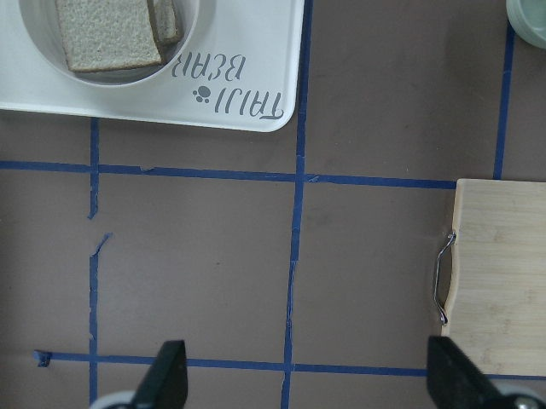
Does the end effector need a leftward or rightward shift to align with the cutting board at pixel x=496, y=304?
Should be right.
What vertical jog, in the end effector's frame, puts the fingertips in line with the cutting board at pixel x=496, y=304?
It's 3.8 inches down in the gripper's frame.
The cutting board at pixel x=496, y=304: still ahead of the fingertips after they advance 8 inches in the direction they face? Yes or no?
yes
